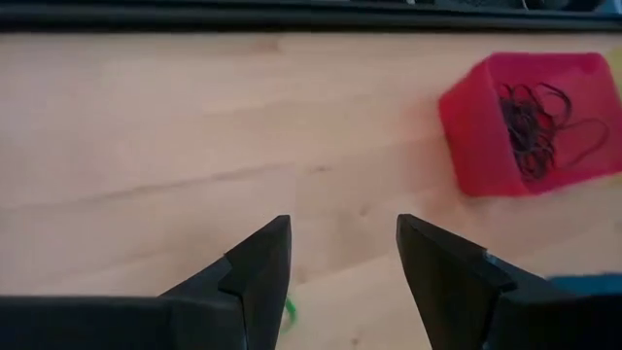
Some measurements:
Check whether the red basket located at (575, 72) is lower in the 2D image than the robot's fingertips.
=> No
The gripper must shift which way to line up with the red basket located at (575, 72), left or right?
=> Right
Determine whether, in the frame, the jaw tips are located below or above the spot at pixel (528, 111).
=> Below
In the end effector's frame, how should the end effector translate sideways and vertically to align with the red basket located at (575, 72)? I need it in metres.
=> Right: 0.28 metres / up: 0.05 metres
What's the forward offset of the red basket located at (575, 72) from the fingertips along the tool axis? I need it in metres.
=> 0.27 metres
